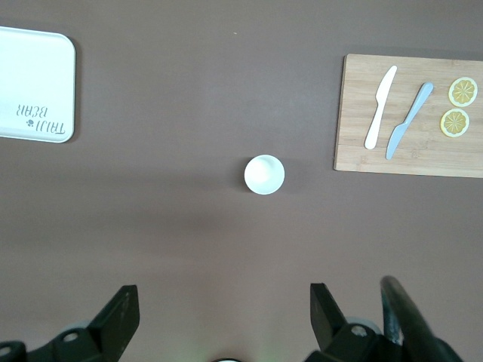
**Hey, how wide's the white cup at [264, 171], in cm? Round it. Return JSON.**
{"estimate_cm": 8}

